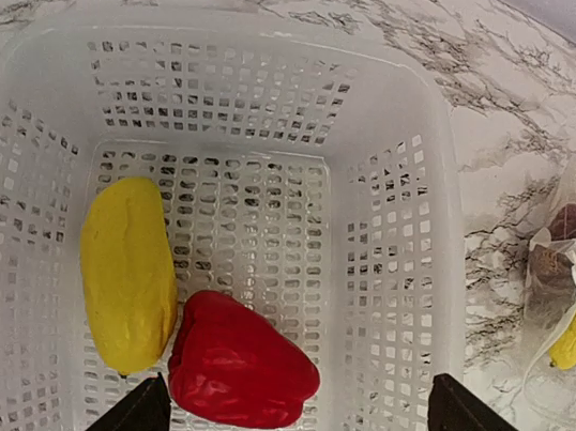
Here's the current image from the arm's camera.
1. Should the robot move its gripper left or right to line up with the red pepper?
left
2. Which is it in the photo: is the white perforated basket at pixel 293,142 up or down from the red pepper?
up
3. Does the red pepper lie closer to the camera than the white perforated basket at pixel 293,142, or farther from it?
closer
